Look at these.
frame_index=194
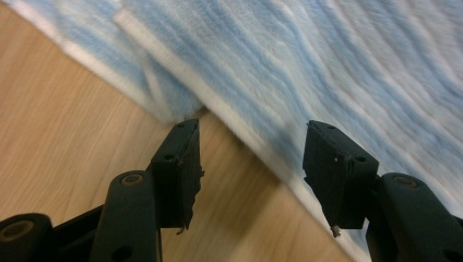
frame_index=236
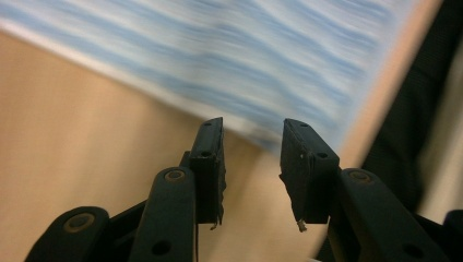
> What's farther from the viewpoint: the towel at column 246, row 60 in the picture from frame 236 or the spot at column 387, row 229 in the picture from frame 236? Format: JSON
{"value": "towel at column 246, row 60 in the picture from frame 236"}
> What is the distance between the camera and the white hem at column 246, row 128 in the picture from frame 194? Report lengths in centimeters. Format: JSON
{"value_cm": 13.3}
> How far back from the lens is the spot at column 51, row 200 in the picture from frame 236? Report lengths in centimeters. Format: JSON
{"value_cm": 16.8}
